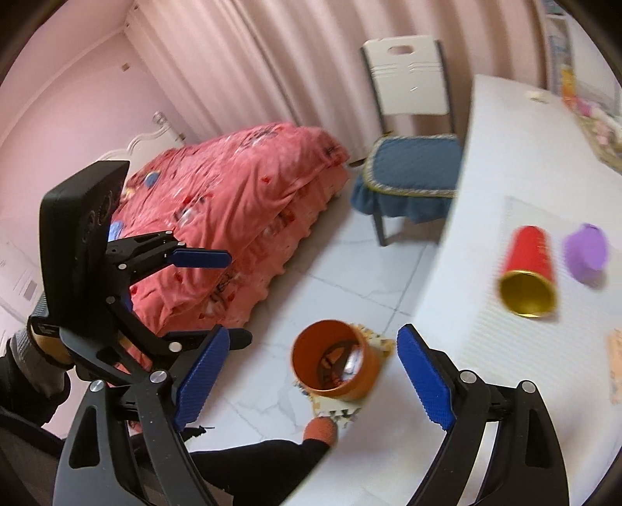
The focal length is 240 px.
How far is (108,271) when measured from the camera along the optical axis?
12.7 cm

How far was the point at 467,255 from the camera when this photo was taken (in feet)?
0.805

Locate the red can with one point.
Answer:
(527, 270)

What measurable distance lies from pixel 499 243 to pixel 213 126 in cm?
256.1

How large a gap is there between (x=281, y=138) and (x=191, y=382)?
1.213m

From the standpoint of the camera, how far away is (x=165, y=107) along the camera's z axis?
198.6 centimetres

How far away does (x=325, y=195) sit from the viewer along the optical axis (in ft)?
4.355

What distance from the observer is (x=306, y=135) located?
1.094 m

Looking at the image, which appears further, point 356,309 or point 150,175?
point 150,175

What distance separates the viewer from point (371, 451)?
0.171 m

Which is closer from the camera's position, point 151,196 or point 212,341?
point 212,341

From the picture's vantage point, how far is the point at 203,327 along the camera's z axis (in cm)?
94.7

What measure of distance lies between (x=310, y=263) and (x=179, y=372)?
119.4cm

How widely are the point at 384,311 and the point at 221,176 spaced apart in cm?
95.6

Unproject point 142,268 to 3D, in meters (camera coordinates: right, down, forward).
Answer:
(-0.131, 0.003, 0.155)

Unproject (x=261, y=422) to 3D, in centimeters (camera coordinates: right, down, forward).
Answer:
(-21.1, 69.0, 86.8)

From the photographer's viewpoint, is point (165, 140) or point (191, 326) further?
point (165, 140)

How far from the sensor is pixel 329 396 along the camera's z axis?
0.589 m
